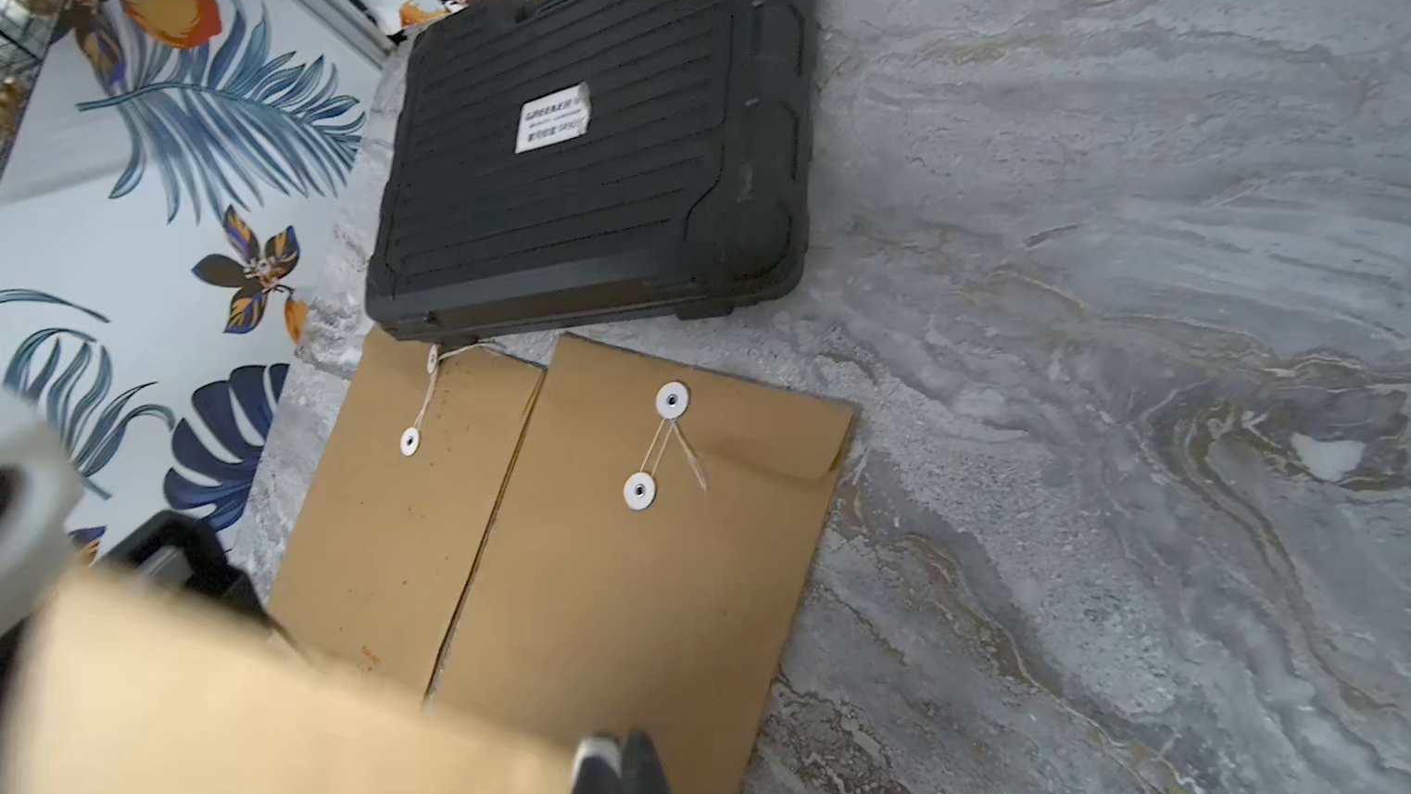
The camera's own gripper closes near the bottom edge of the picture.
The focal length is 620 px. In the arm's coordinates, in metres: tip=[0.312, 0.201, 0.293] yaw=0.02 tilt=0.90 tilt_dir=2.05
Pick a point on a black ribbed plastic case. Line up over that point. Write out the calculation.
Black ribbed plastic case: at (590, 123)
Spot straight below the gripper: (890, 676)
Error right in the image ≈ -0.145 m
Error up in the image ≈ 0.336 m
Image right, in the arm's axes = (cos(yaw), sin(yaw)) = (cos(0.02), sin(0.02)) = (1.000, 0.020)
Image up, in the arm's axes = (-sin(yaw), cos(yaw)) = (-0.020, 1.000)
Move = error right × image right + error up × image up = -0.145 × (1.000, 0.020) + 0.336 × (-0.020, 1.000) = (-0.152, 0.333) m
Target = tip + move = (0.312, 0.201) + (-0.152, 0.333) = (0.160, 0.534) m
Length of the move = √((-0.152)² + 0.333²) = 0.366 m
Lined up already (within 0.02 m)? 0.366 ≥ 0.02, so no
